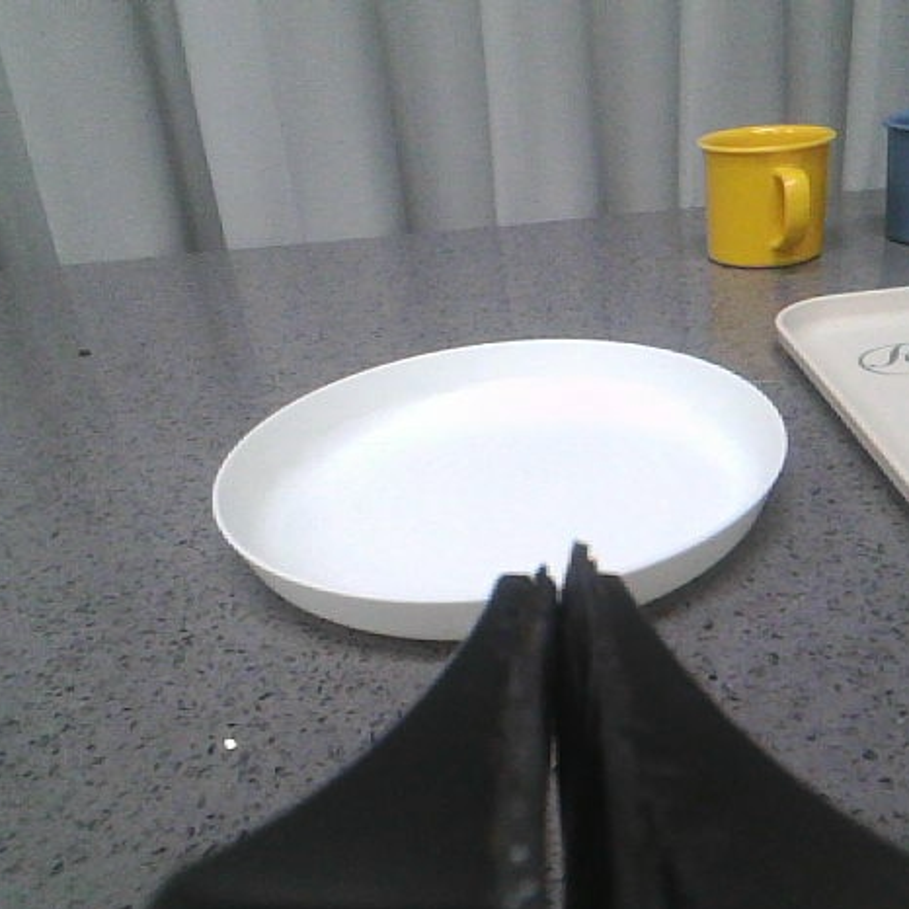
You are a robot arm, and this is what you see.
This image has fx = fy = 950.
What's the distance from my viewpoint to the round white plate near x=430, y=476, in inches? It's roughly 13.4 inches from the lens.
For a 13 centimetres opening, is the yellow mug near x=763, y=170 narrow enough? Yes
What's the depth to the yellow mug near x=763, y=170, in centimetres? Roughly 51.4 centimetres from the viewpoint.
